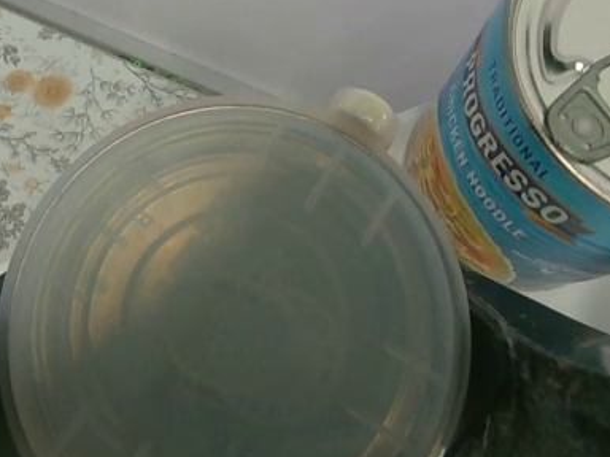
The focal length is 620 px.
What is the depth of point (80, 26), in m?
0.677
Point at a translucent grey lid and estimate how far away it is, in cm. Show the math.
Location: (234, 319)
Opposite edges: (2, 311), (466, 311)
Size in the image = 466 − 2 = 464 px
Physical size ≈ 6.4 cm
Distance from the camera = focal length × physical size / size in the image = 620 × 6.4 / 464 = 8.6 cm
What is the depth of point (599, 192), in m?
0.132
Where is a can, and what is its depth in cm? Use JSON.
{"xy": [577, 153], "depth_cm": 13.4}
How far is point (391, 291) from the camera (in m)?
0.085
